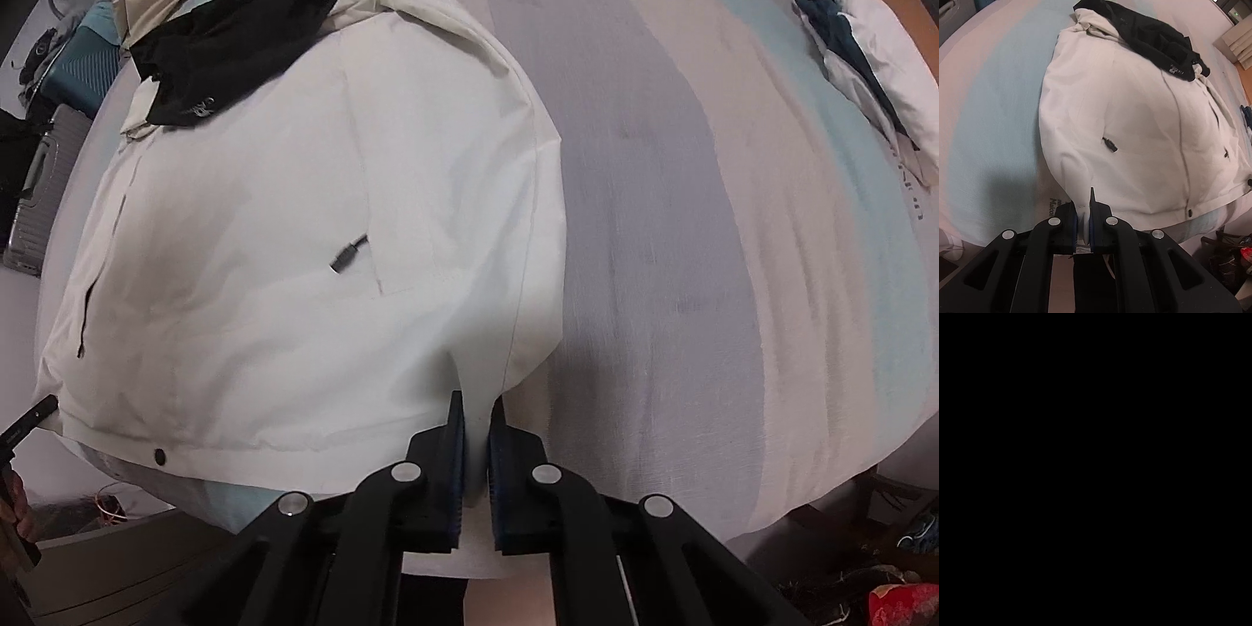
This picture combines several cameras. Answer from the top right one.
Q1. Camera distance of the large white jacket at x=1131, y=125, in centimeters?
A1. The depth is 23.7 centimeters.

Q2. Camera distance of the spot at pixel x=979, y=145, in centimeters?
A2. The depth is 17.2 centimeters.

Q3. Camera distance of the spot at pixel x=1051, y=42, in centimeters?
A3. The depth is 25.2 centimeters.

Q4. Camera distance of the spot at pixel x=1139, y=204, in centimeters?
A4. The depth is 20.0 centimeters.

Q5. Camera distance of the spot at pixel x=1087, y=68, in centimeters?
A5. The depth is 24.5 centimeters.

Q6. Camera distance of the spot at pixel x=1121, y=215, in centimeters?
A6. The depth is 19.4 centimeters.

